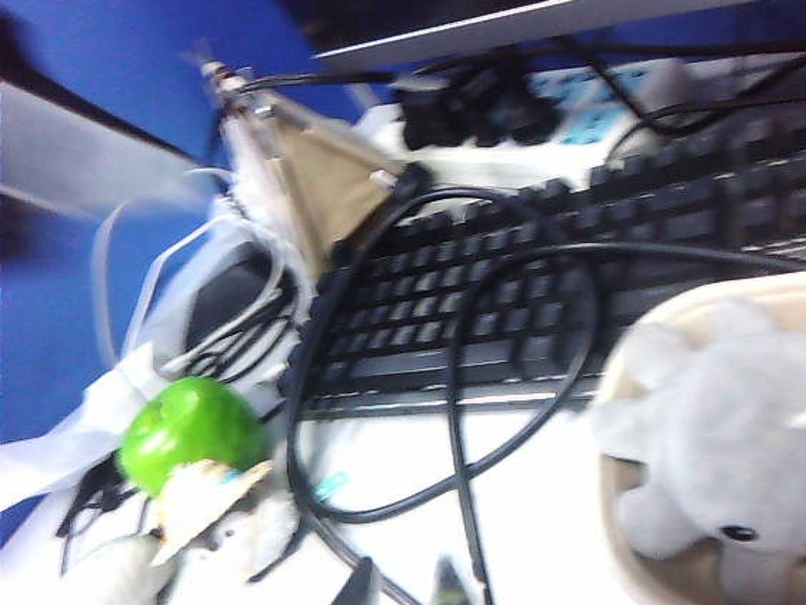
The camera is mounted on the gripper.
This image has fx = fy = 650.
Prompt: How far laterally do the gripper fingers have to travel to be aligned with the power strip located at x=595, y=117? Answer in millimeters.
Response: 85 millimeters to the right.

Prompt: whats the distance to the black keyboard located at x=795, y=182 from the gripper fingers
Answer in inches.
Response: 10.0 inches.

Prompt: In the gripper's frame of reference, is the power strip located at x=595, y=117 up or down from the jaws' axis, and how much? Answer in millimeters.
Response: 33 millimeters down.

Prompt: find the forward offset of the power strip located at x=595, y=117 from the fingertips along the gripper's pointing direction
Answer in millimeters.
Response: 362 millimeters.

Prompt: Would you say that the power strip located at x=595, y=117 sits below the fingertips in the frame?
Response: No.

